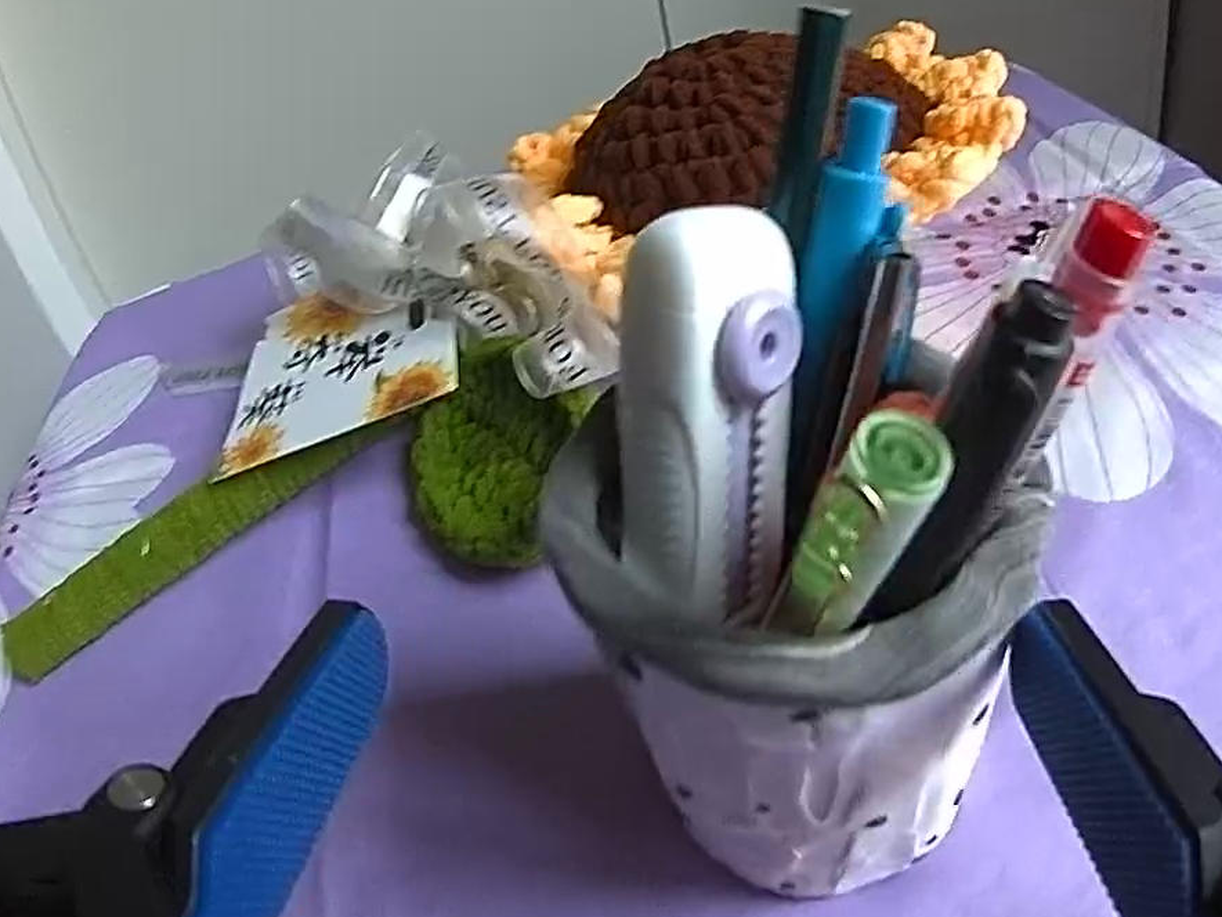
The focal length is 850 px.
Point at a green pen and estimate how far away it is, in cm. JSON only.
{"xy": [899, 459], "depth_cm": 8.2}
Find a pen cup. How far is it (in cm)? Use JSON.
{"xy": [814, 766], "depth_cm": 10.4}
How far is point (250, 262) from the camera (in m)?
0.415
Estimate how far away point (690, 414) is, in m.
0.100
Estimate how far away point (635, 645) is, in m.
0.098
